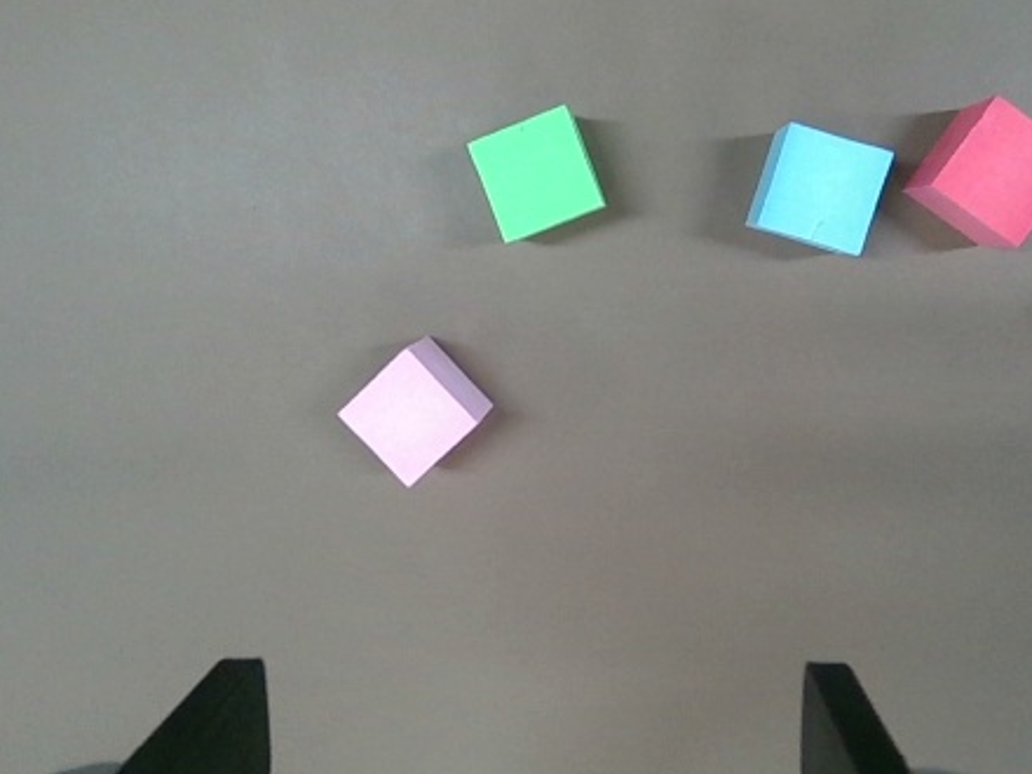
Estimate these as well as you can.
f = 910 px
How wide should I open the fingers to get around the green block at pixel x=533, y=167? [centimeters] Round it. About 6 cm.
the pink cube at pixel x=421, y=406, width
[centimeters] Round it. The pink cube at pixel x=421, y=406: about 7 cm.
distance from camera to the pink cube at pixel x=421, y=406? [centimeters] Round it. It's 54 cm away.
